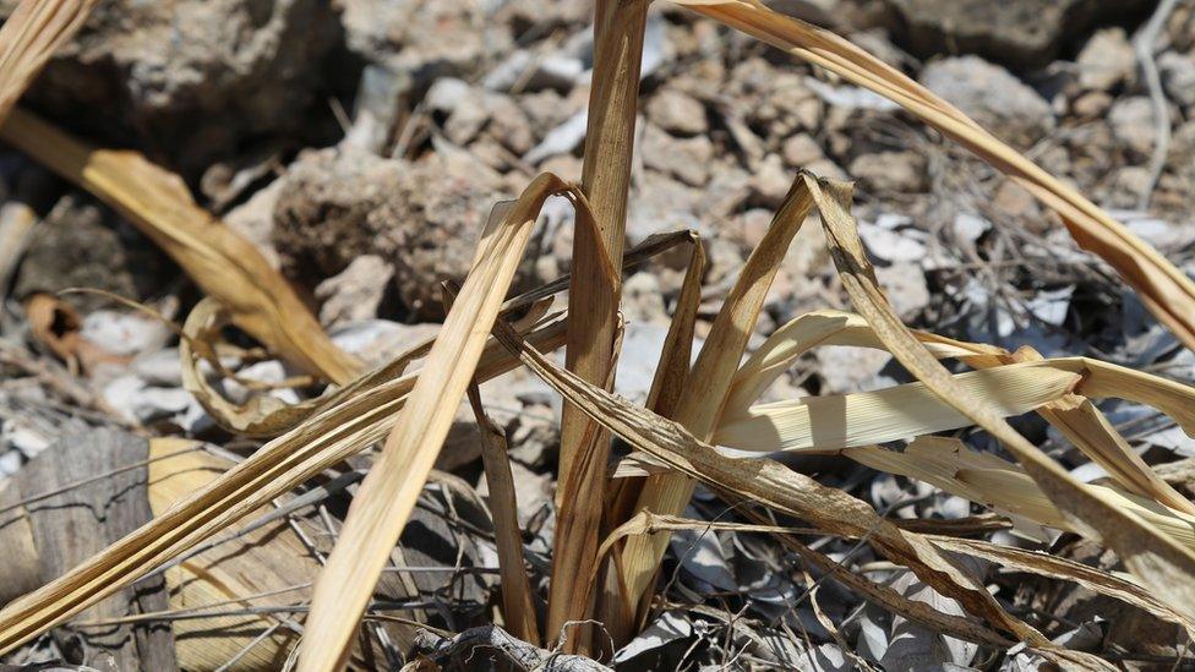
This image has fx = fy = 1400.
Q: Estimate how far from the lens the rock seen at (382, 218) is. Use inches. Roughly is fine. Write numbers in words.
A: Twenty-four inches.
